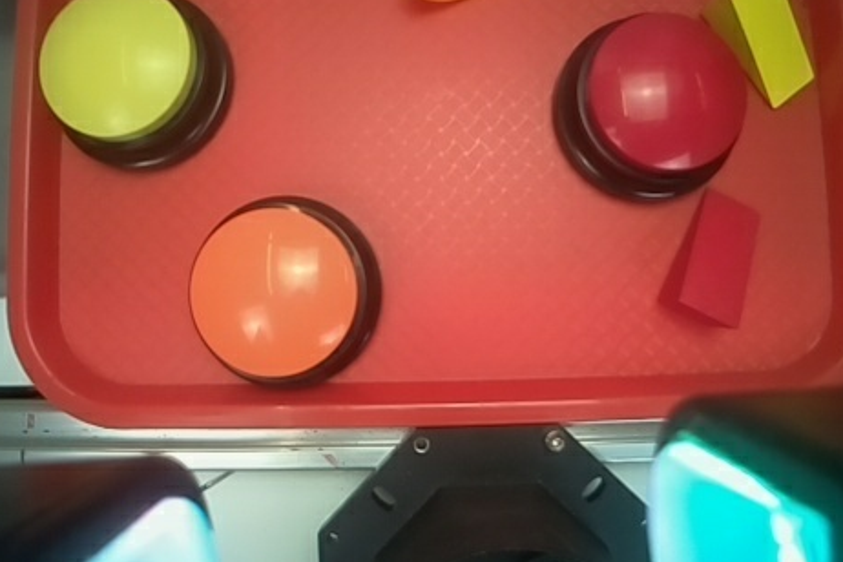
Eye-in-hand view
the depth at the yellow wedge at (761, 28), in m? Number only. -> 0.28
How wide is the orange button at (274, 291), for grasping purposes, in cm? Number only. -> 7
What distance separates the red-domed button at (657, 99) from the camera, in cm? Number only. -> 26
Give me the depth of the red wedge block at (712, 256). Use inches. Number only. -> 11
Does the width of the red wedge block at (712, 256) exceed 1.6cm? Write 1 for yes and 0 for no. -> 1
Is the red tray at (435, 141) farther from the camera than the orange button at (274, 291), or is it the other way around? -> red tray
